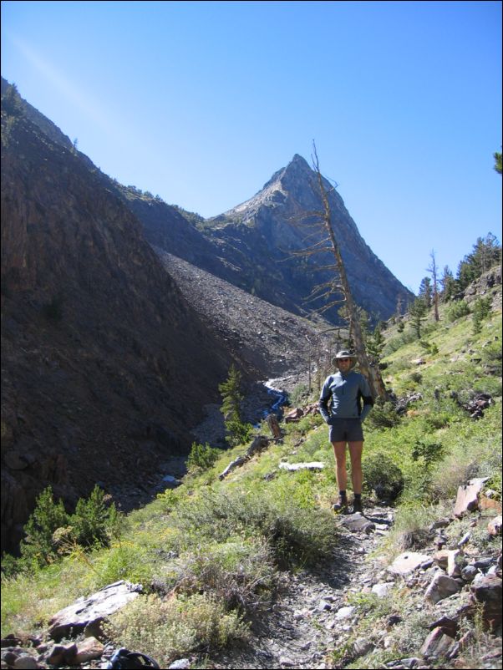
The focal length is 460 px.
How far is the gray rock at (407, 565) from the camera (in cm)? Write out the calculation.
Edges: (390, 573), (430, 556)
True span ≈ 37.4 cm
Apparent span = sqrt((430 - 390)^2 + (573 - 556)^2) = 43 px
Distance from the camera = focal length * true span / apparent span = 460 * 37.4 / 43 = 400.1 cm
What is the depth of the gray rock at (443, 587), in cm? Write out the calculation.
Edges: (424, 599), (460, 579)
True span ≈ 28.9 cm
Apparent span = sqrt((460 - 424)^2 + (599 - 579)^2) = 41 px
Distance from the camera = focal length * true span / apparent span = 460 * 28.9 / 41 = 324.2 cm
